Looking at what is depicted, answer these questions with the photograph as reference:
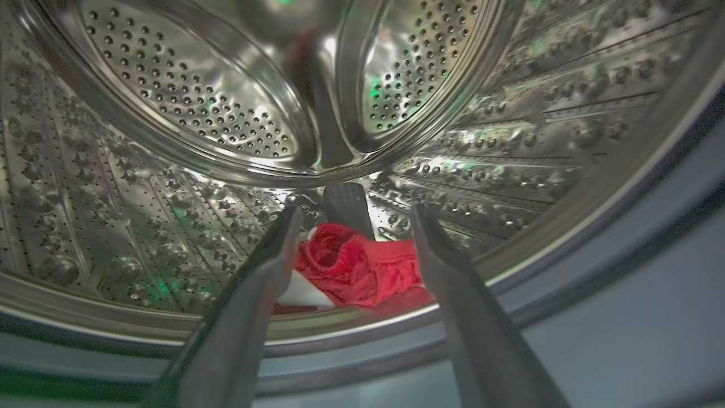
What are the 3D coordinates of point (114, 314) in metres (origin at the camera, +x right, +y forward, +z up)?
(-0.139, 0.153, -0.067)

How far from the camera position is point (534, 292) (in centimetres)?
16.2

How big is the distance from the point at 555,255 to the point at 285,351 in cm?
18.3

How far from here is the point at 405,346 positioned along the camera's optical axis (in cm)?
19.1

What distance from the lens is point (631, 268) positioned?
0.128 m

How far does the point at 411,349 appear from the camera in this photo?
0.620ft

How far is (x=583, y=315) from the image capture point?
0.141m

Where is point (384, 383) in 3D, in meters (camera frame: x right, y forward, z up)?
(0.016, 0.177, -0.120)

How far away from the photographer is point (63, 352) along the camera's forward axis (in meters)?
0.128

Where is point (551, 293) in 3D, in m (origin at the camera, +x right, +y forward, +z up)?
(0.108, 0.156, -0.055)

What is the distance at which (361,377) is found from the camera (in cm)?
18.2

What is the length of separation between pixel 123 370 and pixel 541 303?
0.231 m

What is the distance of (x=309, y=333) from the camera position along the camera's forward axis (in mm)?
198

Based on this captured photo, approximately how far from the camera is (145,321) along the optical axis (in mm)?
162
